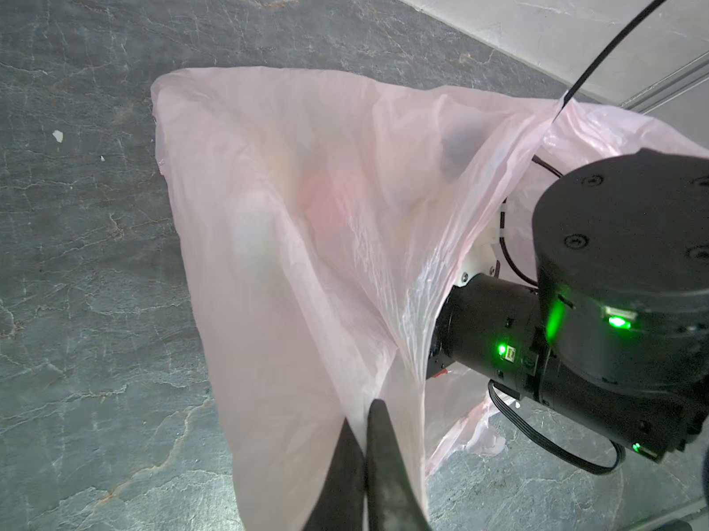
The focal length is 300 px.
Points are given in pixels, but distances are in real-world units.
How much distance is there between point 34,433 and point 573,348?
33.0 centimetres

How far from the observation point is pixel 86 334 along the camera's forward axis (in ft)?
0.786

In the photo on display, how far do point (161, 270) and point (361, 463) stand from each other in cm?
25.8

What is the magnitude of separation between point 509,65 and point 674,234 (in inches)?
23.25

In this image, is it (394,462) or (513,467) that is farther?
(513,467)

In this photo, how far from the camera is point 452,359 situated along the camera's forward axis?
0.190 meters

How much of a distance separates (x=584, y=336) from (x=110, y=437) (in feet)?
1.003

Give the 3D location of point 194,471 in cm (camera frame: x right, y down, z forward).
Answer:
(-12.5, 15.1, 24.7)

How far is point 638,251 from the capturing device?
7.9 centimetres

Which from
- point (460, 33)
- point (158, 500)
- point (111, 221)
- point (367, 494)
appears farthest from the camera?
point (460, 33)

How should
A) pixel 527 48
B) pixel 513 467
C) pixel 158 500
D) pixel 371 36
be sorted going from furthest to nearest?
pixel 527 48, pixel 371 36, pixel 513 467, pixel 158 500

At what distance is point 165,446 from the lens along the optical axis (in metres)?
0.244

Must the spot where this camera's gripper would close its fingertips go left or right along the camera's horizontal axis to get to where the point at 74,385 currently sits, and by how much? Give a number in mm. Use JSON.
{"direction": "left", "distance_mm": 208}

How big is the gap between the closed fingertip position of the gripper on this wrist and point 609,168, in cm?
11.5

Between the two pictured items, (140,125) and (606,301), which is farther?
(140,125)

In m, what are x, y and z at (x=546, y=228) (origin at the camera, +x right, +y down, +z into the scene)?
(0.064, -0.012, 0.096)

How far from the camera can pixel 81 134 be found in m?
0.263

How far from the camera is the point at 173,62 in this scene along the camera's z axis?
0.303 metres

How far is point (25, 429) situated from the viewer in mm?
220

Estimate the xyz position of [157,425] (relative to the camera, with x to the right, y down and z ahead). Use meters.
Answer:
(-0.152, 0.116, 0.245)

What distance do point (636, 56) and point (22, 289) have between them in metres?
0.977

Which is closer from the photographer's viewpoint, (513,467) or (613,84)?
(513,467)

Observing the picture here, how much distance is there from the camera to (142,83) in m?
0.288

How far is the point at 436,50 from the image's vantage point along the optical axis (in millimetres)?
454

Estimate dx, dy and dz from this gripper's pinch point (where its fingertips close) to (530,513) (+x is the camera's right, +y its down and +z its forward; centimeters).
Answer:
(20.1, 22.3, 25.2)

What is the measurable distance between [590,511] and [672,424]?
0.399 m

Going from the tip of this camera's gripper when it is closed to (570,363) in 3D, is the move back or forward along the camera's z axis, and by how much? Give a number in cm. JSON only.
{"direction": "forward", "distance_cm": 1.8}
